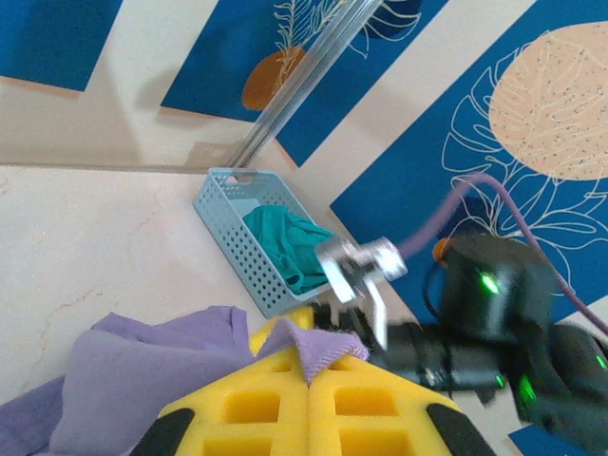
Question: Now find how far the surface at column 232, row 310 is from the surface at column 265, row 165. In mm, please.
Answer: about 403 millimetres

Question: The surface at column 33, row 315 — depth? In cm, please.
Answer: about 41.1 centimetres

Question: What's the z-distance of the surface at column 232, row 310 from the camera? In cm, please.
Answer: about 58.4 centimetres

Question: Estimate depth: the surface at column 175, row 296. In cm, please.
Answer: about 55.1 centimetres

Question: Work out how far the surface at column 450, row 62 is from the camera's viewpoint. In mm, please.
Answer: about 646 millimetres

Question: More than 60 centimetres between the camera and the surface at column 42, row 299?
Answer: no

